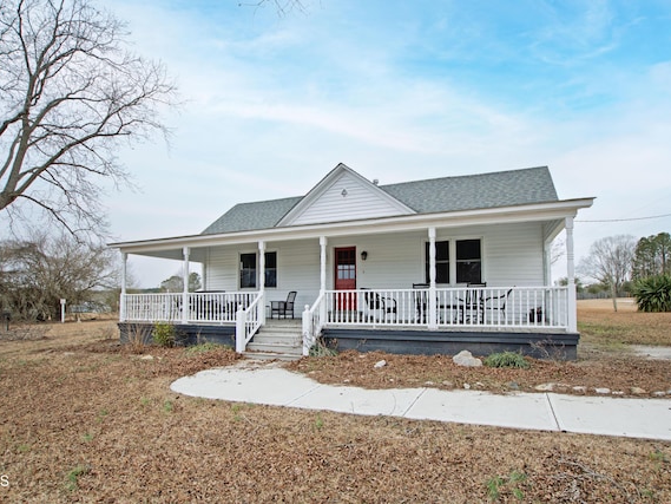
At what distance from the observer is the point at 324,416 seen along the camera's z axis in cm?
497

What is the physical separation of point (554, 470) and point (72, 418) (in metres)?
5.56

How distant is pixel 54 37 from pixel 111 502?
61.7 ft

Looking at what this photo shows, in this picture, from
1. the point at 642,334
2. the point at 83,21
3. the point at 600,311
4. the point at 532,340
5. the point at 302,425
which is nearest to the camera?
the point at 302,425

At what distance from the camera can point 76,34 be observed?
16.2 meters

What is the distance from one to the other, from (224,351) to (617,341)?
34.5 ft

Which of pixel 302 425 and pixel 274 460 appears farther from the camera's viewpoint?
pixel 302 425

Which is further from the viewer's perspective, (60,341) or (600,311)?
(600,311)

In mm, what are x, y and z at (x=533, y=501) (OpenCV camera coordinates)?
(1423, 1787, 2903)

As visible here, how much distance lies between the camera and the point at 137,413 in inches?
213

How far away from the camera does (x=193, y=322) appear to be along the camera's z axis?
11.5m

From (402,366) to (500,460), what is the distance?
4.22 meters

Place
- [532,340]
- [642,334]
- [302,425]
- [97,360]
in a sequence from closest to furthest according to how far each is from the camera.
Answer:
[302,425]
[532,340]
[97,360]
[642,334]

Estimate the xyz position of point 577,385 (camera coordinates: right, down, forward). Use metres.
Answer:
(3.56, 1.96, 5.92)

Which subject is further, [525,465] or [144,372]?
[144,372]

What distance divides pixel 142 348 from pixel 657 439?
10598 mm

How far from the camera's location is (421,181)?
13.7 meters

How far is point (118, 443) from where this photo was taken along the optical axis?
14.6 feet

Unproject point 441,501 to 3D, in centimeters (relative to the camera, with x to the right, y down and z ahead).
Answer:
(78, 182, 298)

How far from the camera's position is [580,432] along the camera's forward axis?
4.03 meters

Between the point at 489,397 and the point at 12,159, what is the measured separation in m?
19.4

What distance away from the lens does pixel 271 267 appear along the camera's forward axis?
13.7 metres

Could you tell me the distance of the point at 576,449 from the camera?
3628 mm
